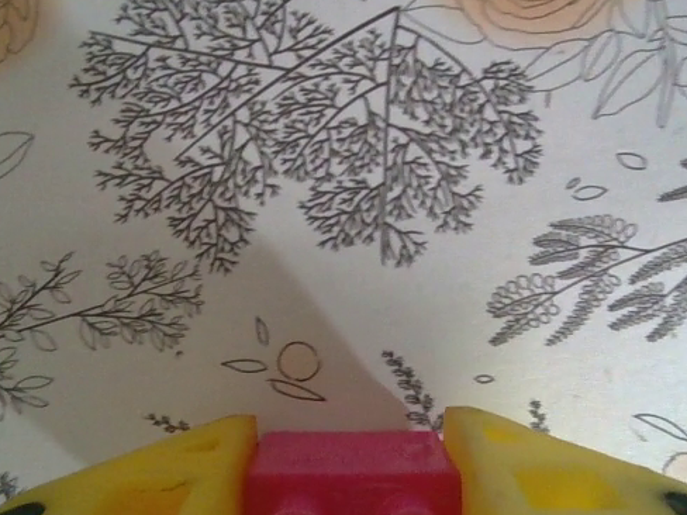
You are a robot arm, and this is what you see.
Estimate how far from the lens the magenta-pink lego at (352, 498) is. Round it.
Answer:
8cm.
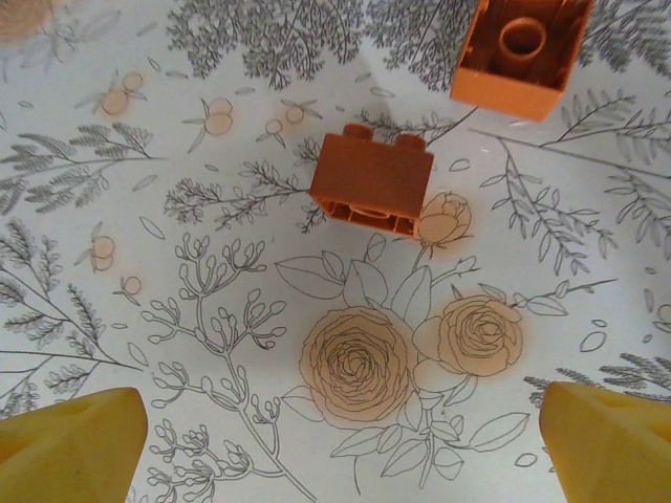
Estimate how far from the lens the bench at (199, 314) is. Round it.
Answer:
15cm.
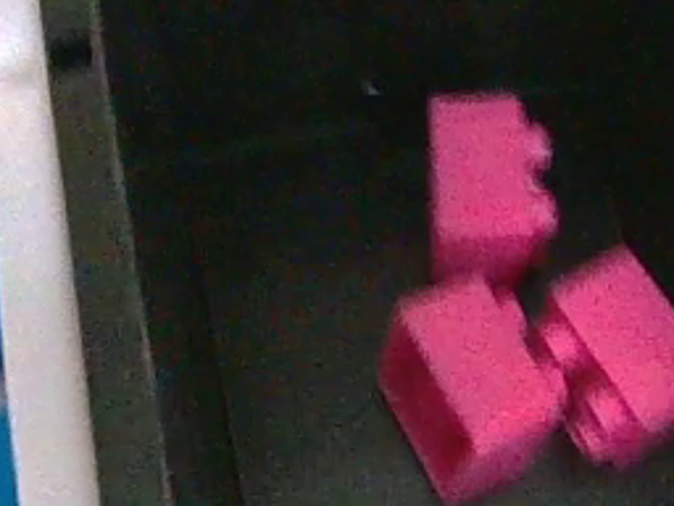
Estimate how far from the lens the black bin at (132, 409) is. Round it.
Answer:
15cm.
